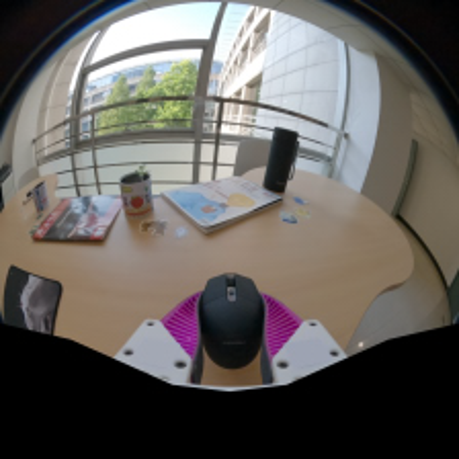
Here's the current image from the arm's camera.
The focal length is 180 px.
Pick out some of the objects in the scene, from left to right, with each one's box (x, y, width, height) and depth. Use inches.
- white mug: [121, 172, 33, 45], 13.2 in
- small sticker: [139, 219, 15, 13], 13.4 in
- small sticker: [152, 219, 16, 17], 13.4 in
- illustrated book: [162, 176, 121, 58], 16.4 in
- small sticker: [176, 227, 13, 13], 13.4 in
- gray chair: [234, 139, 36, 37], 46.9 in
- black cylindrical speaker: [262, 127, 35, 66], 19.1 in
- small sticker: [279, 211, 18, 12], 17.6 in
- small sticker: [295, 207, 14, 10], 18.9 in

